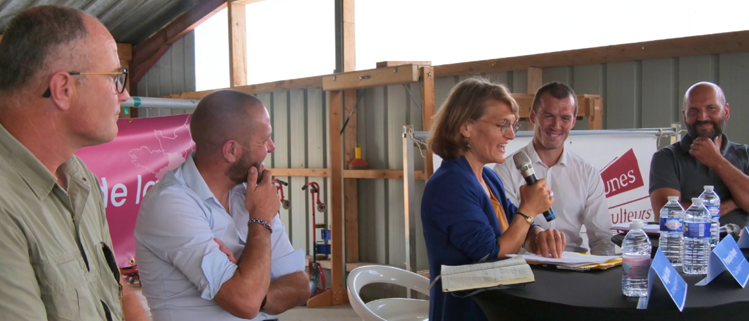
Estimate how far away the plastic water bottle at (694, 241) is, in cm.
174.0
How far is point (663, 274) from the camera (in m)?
1.288
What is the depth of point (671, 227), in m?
1.793
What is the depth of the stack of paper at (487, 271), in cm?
149.8
